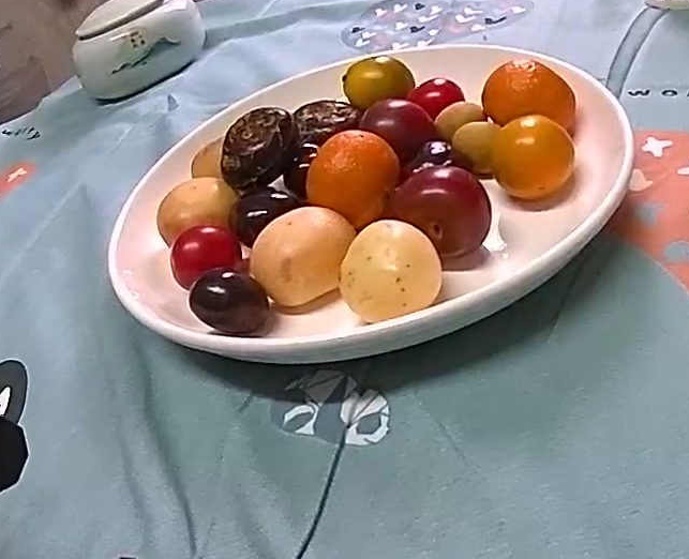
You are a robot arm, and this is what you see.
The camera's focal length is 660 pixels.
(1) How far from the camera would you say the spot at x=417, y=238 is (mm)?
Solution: 240 mm
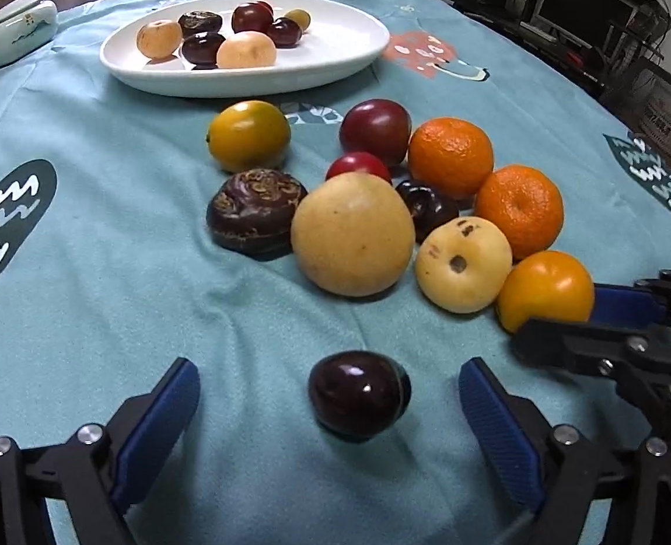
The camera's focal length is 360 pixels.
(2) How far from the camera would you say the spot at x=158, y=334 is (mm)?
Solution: 119 mm
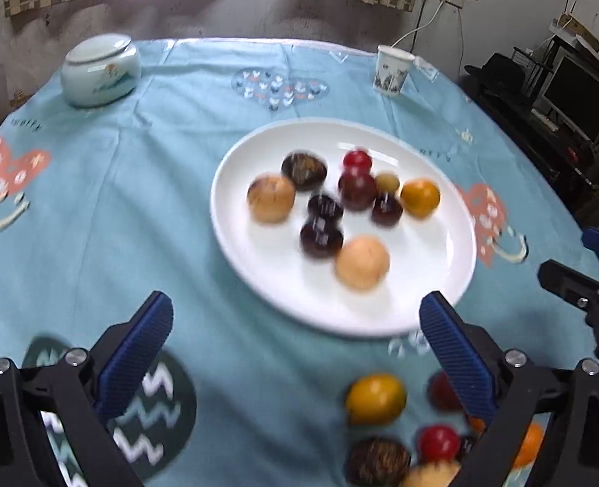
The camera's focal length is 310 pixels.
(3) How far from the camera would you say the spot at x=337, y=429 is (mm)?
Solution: 183 mm
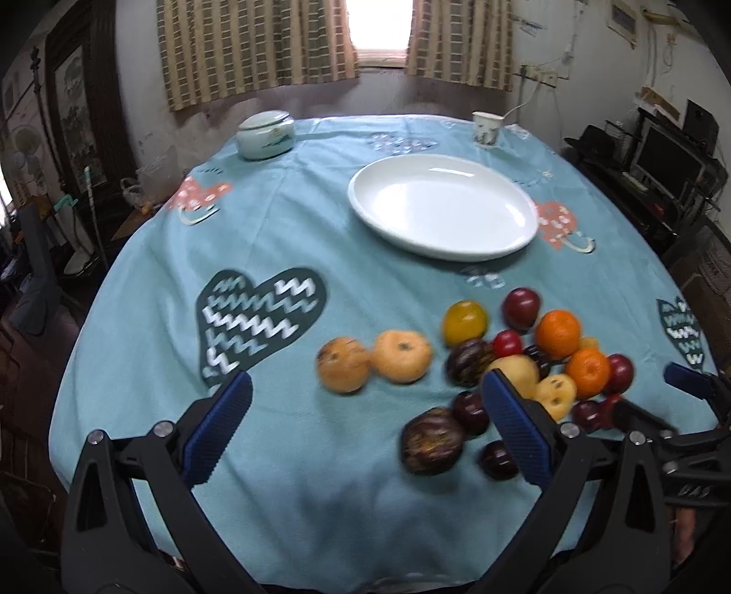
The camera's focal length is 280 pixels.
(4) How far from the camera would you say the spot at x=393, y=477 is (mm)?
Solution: 156 mm
